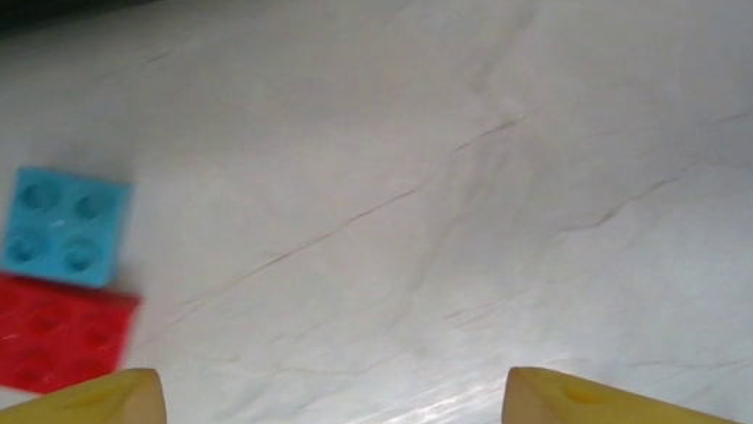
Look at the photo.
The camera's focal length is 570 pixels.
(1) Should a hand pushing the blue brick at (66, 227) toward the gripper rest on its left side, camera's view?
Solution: Yes
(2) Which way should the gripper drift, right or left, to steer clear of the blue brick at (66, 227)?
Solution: Right
